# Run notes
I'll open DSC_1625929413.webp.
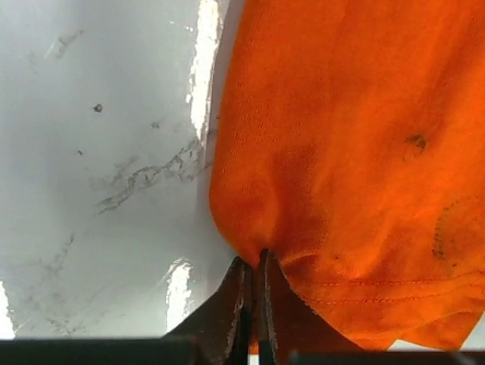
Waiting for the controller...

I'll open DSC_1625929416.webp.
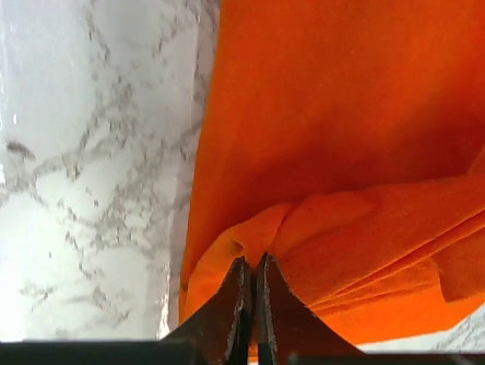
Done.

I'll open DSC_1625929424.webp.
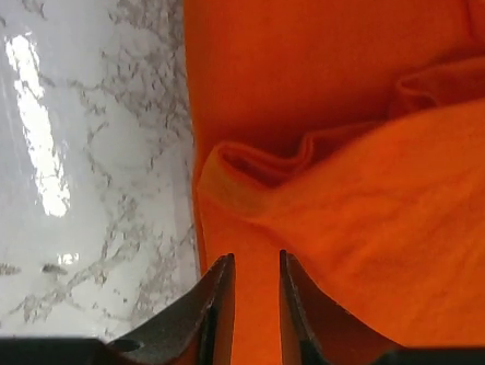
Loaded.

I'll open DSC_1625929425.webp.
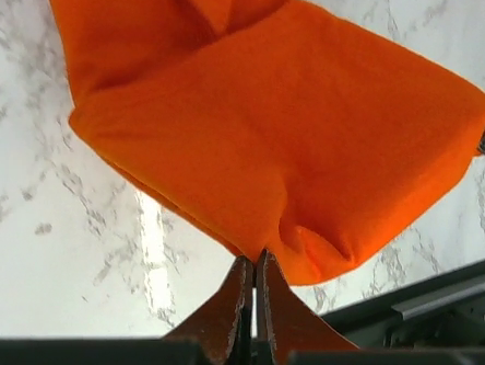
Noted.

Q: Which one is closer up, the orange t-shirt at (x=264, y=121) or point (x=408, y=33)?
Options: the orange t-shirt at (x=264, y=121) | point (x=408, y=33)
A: the orange t-shirt at (x=264, y=121)
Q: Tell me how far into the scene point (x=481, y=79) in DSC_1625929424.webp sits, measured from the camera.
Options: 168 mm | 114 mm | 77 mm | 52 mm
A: 168 mm
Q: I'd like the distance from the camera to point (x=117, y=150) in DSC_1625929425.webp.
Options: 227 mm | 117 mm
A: 227 mm
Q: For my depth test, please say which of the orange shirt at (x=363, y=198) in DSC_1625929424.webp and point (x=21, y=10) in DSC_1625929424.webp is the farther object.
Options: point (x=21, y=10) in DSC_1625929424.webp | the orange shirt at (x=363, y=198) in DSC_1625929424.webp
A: the orange shirt at (x=363, y=198) in DSC_1625929424.webp
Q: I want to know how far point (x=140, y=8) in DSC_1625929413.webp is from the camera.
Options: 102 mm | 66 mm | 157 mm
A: 102 mm
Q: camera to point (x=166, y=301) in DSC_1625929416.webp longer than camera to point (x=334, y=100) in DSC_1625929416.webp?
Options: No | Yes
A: Yes
